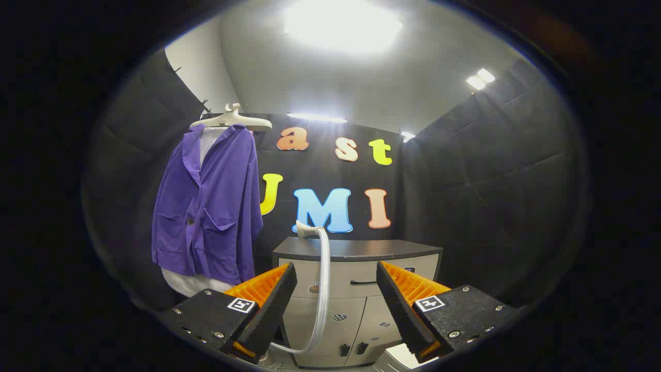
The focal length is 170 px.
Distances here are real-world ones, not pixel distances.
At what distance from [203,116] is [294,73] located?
5.669 feet

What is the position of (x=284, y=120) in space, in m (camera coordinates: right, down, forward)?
(-0.418, -0.683, 1.230)

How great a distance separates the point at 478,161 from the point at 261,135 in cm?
140.7

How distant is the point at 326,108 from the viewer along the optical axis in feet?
9.228

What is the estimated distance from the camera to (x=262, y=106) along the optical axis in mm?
2777

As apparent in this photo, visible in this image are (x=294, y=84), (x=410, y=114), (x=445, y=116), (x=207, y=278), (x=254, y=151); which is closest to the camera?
(x=207, y=278)

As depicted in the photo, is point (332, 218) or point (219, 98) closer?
point (332, 218)

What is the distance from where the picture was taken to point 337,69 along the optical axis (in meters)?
1.851

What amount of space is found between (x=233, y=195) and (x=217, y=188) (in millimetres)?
56

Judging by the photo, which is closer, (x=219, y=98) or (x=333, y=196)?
(x=333, y=196)

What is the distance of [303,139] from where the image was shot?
120.7cm

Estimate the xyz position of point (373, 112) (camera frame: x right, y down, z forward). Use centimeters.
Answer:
(70.4, -169.8, 277.0)

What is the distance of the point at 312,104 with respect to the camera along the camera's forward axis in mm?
2716

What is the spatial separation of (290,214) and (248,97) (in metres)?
3.074

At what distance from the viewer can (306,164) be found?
1127mm

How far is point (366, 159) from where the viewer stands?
1.210m

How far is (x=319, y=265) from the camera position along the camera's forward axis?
0.394 m
